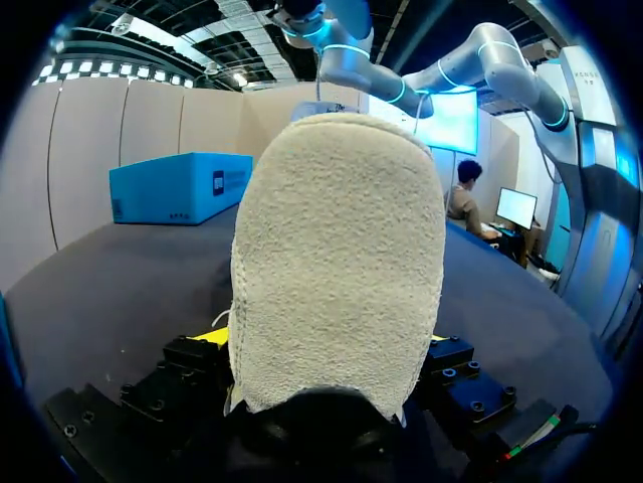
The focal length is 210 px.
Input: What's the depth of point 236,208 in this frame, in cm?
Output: approximately 50.7 cm
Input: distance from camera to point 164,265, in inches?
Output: approximately 8.4 in
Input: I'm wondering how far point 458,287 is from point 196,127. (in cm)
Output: approximately 268.9 cm
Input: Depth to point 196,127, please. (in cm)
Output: approximately 186.2 cm
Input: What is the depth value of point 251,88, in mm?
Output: approximately 4102 mm
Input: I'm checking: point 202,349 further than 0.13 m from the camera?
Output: no
